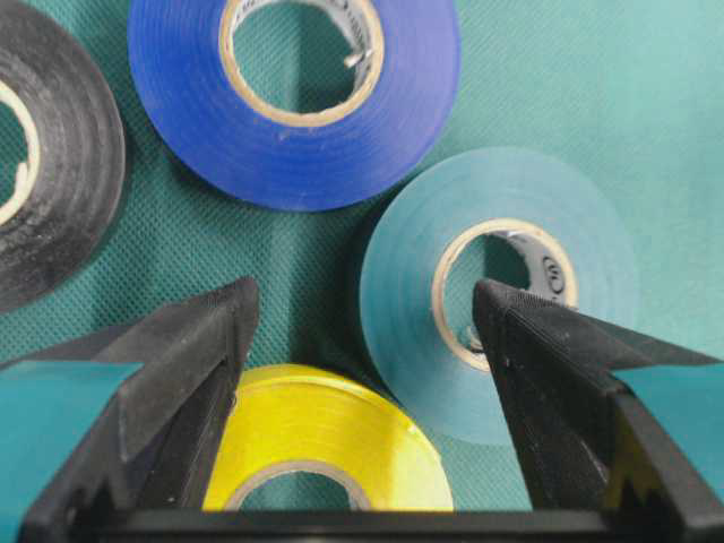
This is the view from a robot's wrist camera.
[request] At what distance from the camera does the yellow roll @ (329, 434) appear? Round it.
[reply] ~0.16 m.
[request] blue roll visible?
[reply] Yes.
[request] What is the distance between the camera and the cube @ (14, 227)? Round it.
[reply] No cube in view.
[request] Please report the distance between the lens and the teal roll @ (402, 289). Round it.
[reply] ~0.17 m.
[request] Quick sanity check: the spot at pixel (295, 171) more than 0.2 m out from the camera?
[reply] No.
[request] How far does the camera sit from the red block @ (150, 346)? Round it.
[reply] No red block in view.
